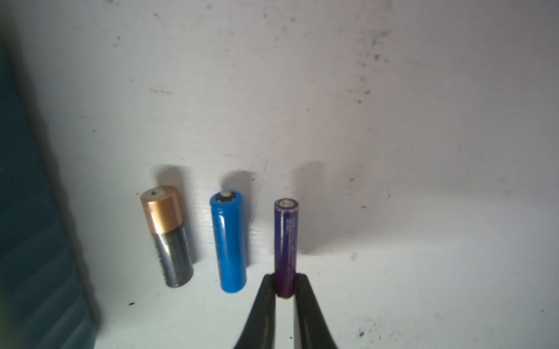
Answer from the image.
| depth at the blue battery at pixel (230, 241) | 8.8 centimetres. |
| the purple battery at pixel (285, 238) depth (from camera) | 8.2 centimetres. |
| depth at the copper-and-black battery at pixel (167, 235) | 8.8 centimetres. |
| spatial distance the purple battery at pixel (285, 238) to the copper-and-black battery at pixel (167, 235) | 5.3 centimetres. |
